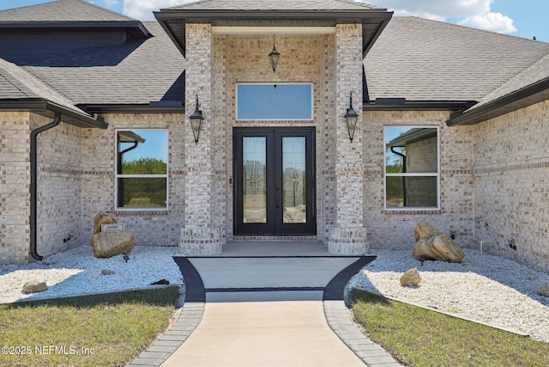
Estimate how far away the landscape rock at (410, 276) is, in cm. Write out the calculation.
Endpoints: (399, 278), (421, 278)
Real span ≈ 33.9 cm
Apparent span = 421 - 399 = 22 px
Focal length ≈ 450 px
Depth = focal length * real span / apparent span = 450 * 33.9 / 22 = 693.4 cm
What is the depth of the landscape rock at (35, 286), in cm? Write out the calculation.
Endpoints: (22, 289), (48, 287)
Real span ≈ 38.7 cm
Apparent span = sqrt((48 - 22)^2 + (289 - 287)^2) = 26 px
Depth = focal length * real span / apparent span = 450 * 38.7 / 26 = 669.8 cm
